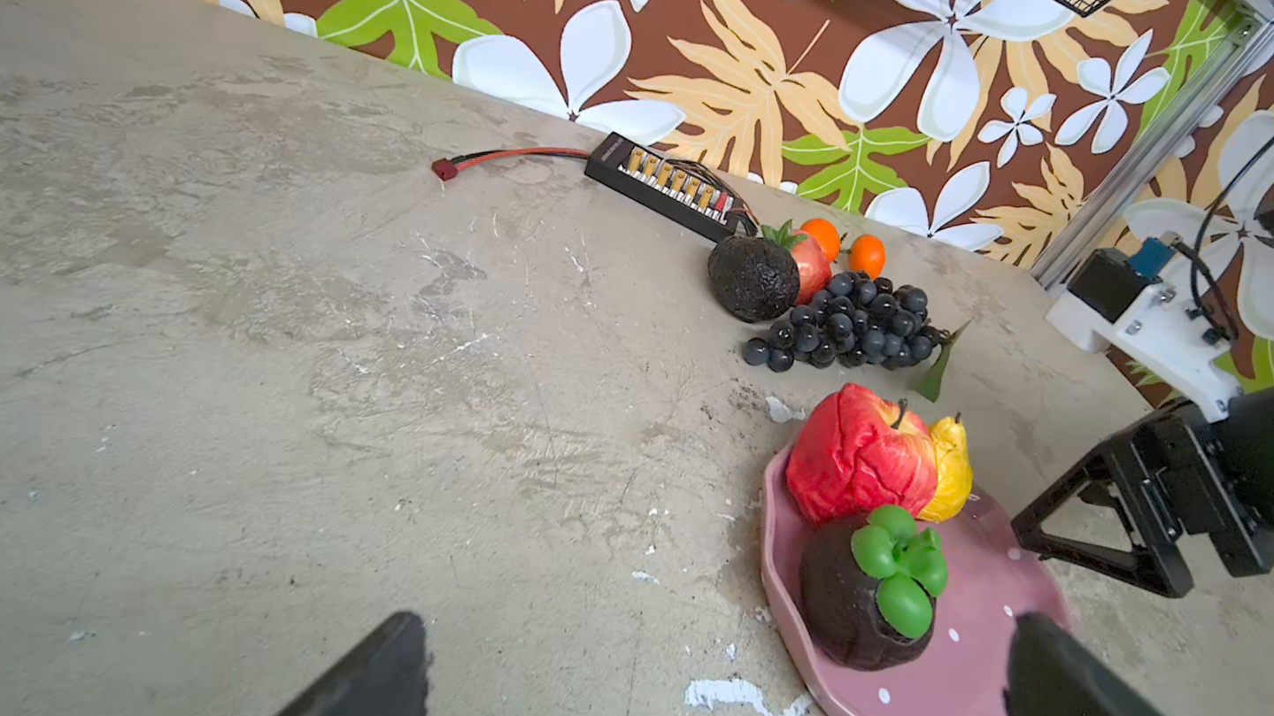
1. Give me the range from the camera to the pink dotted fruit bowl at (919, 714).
About 26.9 centimetres.
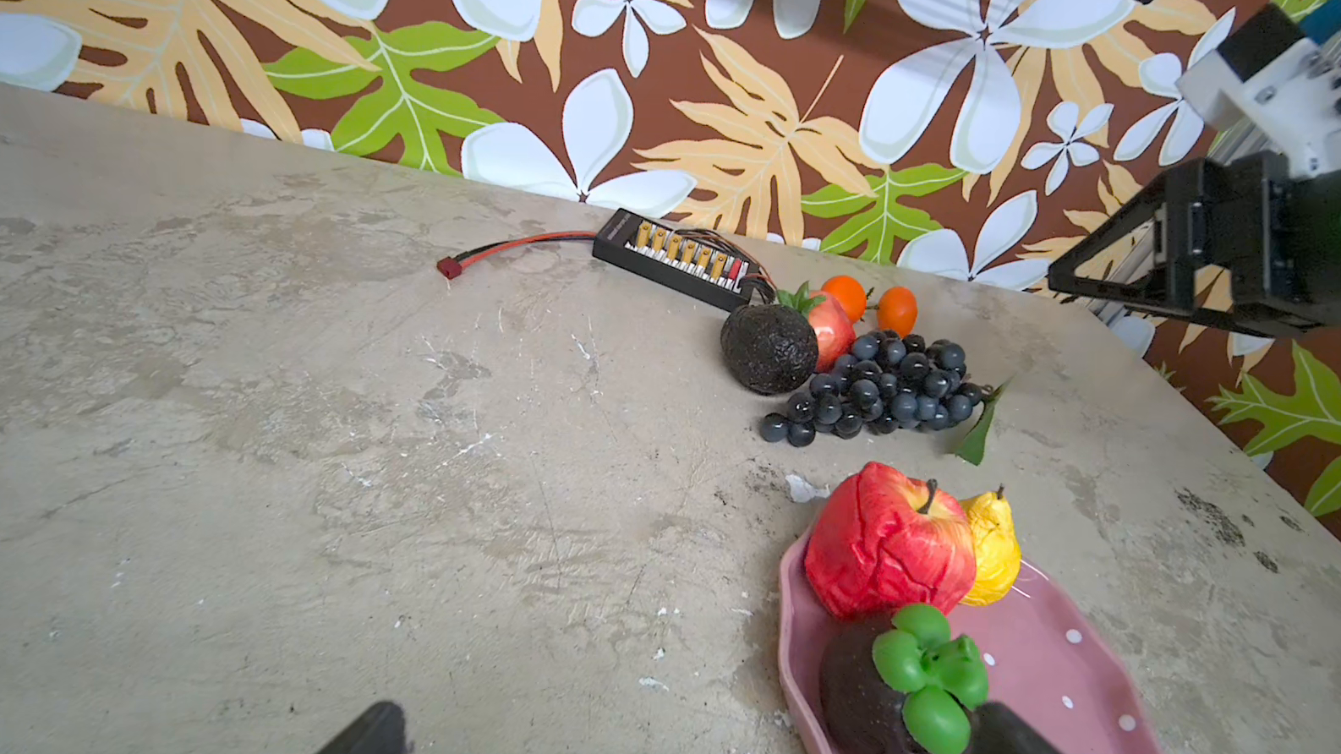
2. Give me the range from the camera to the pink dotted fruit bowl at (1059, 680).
About 29.9 centimetres.
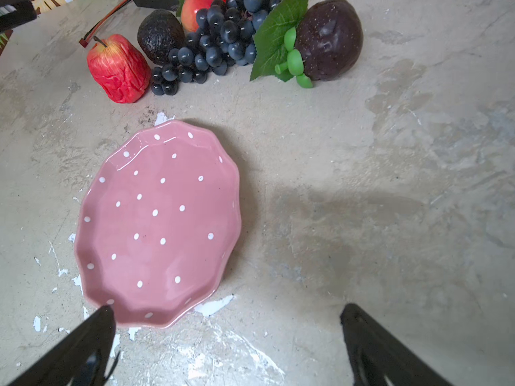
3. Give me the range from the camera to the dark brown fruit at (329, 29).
About 18.4 centimetres.
